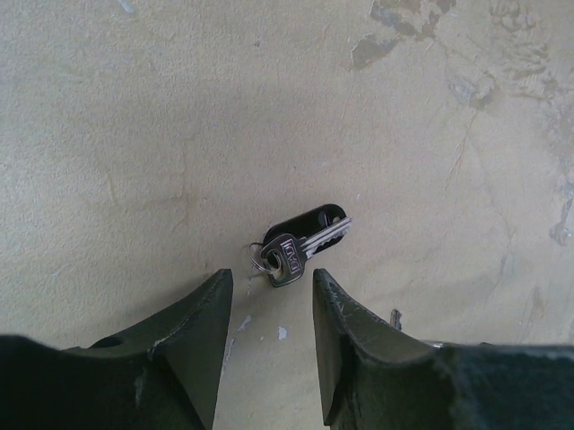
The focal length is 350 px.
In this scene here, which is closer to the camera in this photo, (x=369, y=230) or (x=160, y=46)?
(x=160, y=46)

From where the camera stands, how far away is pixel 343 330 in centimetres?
8.7

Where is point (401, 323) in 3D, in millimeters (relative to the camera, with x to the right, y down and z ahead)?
(68, 66, 217)

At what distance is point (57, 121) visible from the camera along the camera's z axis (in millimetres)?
121

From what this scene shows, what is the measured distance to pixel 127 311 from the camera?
5.50 inches

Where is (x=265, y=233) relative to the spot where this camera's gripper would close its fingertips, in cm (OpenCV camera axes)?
(-0.4, -1.8, 1.7)

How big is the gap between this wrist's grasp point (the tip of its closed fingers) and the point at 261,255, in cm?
1.8

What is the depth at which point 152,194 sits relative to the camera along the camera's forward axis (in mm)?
139

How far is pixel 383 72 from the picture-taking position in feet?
0.613

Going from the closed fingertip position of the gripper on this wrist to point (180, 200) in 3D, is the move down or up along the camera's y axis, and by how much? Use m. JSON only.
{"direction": "up", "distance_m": 0.032}

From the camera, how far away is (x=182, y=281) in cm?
14.9

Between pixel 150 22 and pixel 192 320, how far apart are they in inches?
4.43

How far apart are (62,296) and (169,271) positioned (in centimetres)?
3.9

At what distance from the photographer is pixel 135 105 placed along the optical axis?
0.434ft

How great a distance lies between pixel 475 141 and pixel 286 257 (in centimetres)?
15.7

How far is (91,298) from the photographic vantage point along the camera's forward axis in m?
0.133

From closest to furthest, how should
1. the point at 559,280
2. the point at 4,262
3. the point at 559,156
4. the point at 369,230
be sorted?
the point at 4,262 < the point at 369,230 < the point at 559,156 < the point at 559,280

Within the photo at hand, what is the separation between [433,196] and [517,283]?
5.05 inches

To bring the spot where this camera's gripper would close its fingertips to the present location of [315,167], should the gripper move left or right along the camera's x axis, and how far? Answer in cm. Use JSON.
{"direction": "right", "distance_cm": 2.0}

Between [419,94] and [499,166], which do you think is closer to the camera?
[419,94]

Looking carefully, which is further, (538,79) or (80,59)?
(538,79)

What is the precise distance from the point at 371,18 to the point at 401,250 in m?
0.129

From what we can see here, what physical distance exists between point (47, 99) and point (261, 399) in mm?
159

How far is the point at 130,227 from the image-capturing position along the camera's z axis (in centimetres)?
13.7

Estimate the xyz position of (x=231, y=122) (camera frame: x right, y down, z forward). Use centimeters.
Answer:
(-2.6, -4.1, 15.1)

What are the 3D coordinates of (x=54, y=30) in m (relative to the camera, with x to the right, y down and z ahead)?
(-0.081, -0.064, 0.118)

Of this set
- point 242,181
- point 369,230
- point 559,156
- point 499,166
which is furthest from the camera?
point 559,156
